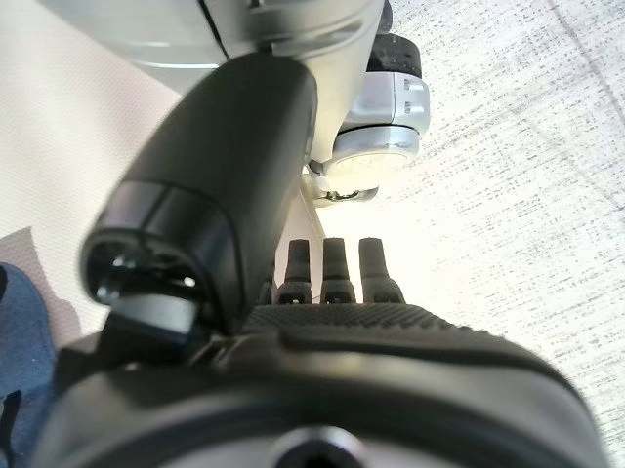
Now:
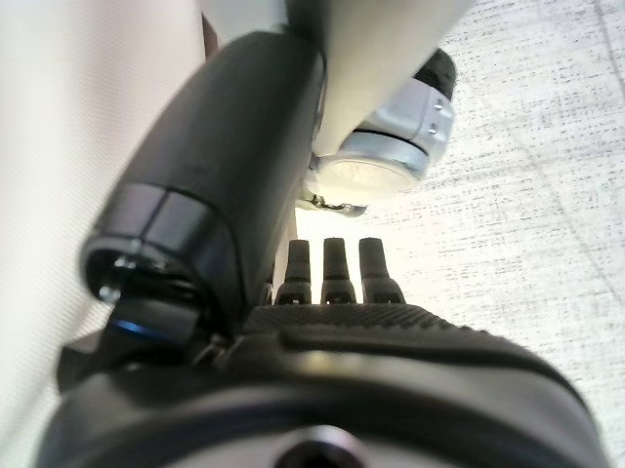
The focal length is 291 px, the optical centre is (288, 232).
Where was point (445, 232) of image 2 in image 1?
[459, 192]
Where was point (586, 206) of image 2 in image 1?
[585, 129]
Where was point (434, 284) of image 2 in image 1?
[463, 244]
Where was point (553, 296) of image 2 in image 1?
[581, 223]
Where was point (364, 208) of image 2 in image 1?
[376, 188]
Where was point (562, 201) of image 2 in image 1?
[561, 131]
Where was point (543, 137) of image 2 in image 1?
[524, 78]
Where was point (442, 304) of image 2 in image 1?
[477, 261]
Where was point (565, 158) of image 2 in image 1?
[552, 90]
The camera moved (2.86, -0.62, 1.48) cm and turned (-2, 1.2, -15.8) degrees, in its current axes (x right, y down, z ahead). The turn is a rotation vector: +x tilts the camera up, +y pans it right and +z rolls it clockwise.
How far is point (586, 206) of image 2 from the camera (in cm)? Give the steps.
Match in image 1: (585, 129)
Lens distortion: small
Without the rotation = (585, 129) rotated by (2, -1.2, 15.8) degrees = (593, 203)
Parallax in x = 593 − 586 = 7 px, too small to triangulate
Estimated depth ≈ 46.1 cm
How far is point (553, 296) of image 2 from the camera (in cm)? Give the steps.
Match in image 1: (581, 223)
Lens distortion: small
Without the rotation = (581, 223) rotated by (2, -1.2, 15.8) degrees = (561, 291)
Parallax in x = 561 − 553 = 8 px, too small to triangulate
Estimated depth ≈ 47.8 cm
